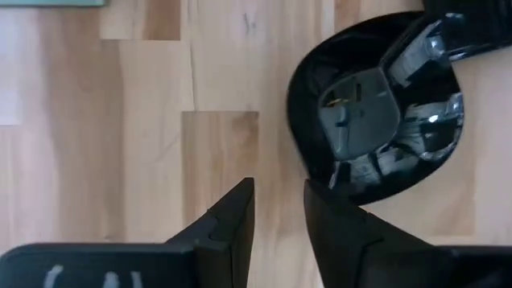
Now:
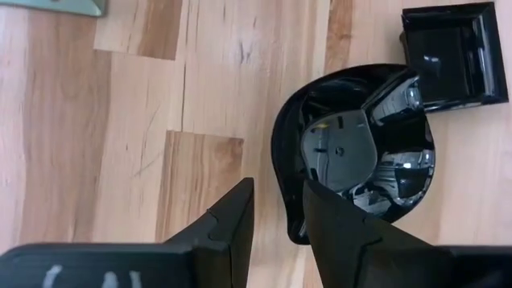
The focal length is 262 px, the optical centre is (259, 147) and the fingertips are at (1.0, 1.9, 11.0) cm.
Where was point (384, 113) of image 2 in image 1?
[403, 68]
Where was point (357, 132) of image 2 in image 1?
[376, 92]
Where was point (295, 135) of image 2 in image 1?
[310, 103]
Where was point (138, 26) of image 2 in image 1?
[140, 10]
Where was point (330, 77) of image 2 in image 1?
[341, 35]
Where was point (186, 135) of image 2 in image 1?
[200, 114]
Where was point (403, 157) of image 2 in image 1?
[428, 110]
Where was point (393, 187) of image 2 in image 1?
[418, 143]
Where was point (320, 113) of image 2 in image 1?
[333, 77]
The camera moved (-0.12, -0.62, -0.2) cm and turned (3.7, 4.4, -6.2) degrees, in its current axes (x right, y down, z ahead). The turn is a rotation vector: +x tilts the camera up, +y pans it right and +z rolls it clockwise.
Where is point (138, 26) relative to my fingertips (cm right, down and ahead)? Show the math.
Match in image 1: (140, 10)
Lens distortion: small
Corrected for the turn = (140, 10) rotated by (-3.7, -4.4, 6.2) degrees = (134, 13)
Disparity in y = 13 - 26 = -13 px
Pixels from centre = 13 - 147 = -134 px
Depth = (focal length × move down - pixels from centre × move ahead) / disparity = (262 × (-0.62) - (-134) × (-0.2)) / (-13) = (-162.44 - 26.8) / (-13) = -189.24 / (-13) = 14.6 cm
Right of the camera = (x - centre x) × depth / focal length = (138 - 259) × 14.6 / 262 = -6.7 cm
Down from the camera = (y - centre y) × depth / focal length = (26 - 147) × 14.6 / 262 = -6.7 cm
Offset = (right, down, depth) - fingertips = (-6.7, -6.7, 14.6) - (1.0, 1.9, 11.0) = (-7.7, -8.6, 3.6) cm
Would the fingertips close on that exact spot? no
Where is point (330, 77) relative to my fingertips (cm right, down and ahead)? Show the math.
Match in image 1: (341, 35)
Lens distortion: small, but there's too little parallax to triangulate reliably
Depth ≈ 13.6 cm
Right of the camera = (x - centre x) × depth / focal length = (330 - 259) × 13.6 / 262 = 3.7 cm
Down from the camera = (y - centre y) × depth / focal length = (77 - 147) × 13.6 / 262 = -3.6 cm
Offset = (right, down, depth) - fingertips = (3.7, -3.6, 13.6) - (1.0, 1.9, 11.0) = (2.7, -5.5, 2.6) cm
Would the fingertips close on that exact spot? no
